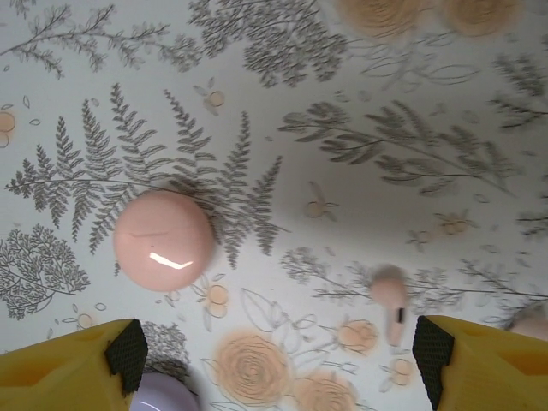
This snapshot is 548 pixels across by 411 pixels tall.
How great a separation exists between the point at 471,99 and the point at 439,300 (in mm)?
93

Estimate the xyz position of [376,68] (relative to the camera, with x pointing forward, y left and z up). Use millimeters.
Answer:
(153, -46, 63)

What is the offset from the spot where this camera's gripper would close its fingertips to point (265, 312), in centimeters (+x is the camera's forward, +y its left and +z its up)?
(7.7, 0.7, -1.9)

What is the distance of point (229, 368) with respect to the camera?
0.175 m

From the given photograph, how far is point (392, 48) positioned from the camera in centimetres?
15.2

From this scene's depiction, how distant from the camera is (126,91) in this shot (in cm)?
17.4

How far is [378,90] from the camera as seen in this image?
15.4 cm

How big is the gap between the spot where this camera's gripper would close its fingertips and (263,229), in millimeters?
78

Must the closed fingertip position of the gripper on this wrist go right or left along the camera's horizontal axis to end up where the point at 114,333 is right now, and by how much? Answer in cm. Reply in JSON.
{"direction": "left", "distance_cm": 4.0}

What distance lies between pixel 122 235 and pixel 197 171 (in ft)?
0.154

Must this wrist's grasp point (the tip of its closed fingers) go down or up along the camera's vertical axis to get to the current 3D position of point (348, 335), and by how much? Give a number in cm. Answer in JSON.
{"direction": "down", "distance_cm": 2.8}

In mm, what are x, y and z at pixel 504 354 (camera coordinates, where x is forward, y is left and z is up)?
(70, -48, -32)

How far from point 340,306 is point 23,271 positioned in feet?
0.593

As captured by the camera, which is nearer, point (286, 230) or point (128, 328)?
point (128, 328)

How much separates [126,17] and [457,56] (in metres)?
0.163

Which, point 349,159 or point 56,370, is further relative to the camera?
point 349,159

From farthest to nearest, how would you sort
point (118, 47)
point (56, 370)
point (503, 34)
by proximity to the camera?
point (118, 47) → point (503, 34) → point (56, 370)

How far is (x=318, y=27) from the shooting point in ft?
0.513

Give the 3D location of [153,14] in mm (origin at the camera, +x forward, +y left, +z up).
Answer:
(169, 63, 98)

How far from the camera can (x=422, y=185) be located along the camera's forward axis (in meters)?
0.154

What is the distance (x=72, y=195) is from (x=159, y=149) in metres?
0.058

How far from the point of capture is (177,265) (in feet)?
0.513

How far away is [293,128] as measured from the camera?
0.162 metres

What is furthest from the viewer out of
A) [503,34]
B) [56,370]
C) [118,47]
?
[118,47]

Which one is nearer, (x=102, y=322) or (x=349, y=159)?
(x=349, y=159)

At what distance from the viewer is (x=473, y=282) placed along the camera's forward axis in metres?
0.153

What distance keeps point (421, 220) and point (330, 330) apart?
0.069 m
